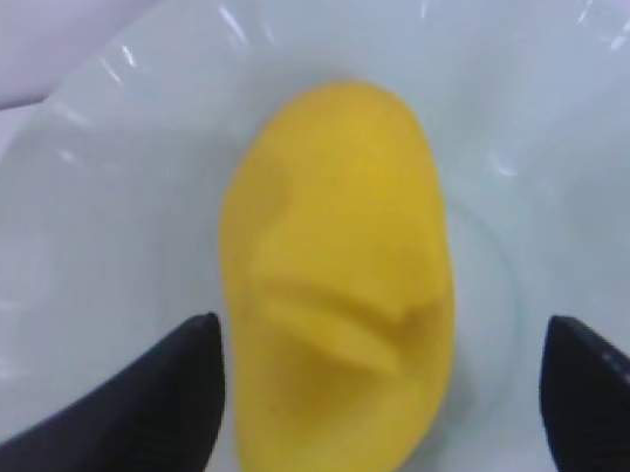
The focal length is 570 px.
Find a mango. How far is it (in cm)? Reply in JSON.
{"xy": [335, 259], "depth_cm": 13.5}
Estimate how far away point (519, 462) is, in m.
0.173
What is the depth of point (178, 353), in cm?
9.8
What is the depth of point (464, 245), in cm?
19.5
